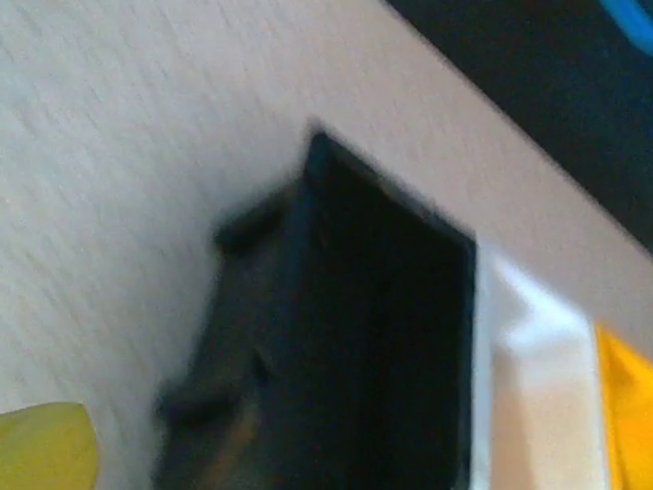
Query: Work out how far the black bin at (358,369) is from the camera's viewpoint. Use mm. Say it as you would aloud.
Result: three hundred fifty-seven millimetres
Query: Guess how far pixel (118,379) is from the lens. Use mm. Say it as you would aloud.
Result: two hundred seventy-six millimetres
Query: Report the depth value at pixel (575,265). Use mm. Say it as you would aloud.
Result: five hundred eighty-nine millimetres
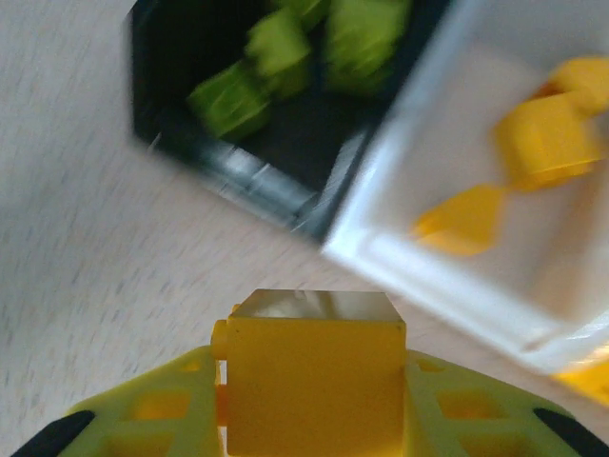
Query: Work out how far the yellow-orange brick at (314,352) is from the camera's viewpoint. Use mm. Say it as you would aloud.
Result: seventy-four millimetres
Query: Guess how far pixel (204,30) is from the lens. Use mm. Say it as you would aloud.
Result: one hundred ninety-five millimetres
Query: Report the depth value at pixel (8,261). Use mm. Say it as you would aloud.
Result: two hundred nineteen millimetres
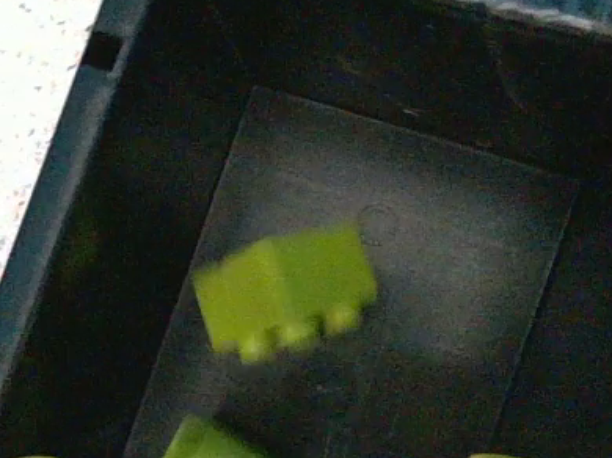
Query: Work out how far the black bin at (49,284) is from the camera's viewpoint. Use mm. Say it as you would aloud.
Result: one hundred twelve millimetres
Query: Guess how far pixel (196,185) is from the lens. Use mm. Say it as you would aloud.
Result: one hundred sixty-seven millimetres
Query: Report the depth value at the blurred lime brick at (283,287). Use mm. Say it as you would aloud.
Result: one hundred forty-seven millimetres
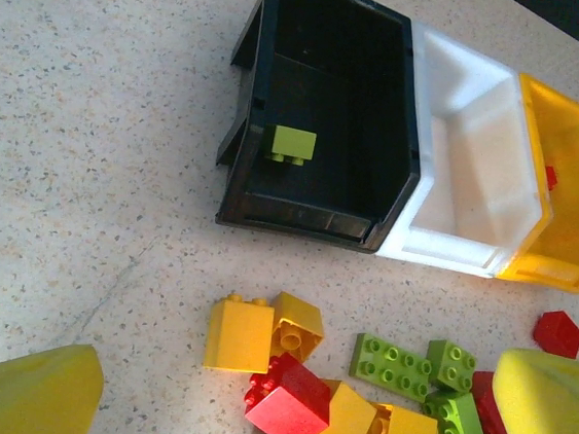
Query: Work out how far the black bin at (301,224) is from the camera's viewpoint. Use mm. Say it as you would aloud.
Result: two hundred sixty-eight millimetres
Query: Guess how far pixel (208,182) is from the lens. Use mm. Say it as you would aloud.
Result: two hundred eighty-five millimetres
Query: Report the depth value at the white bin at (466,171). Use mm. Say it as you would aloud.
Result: three hundred seventy-six millimetres
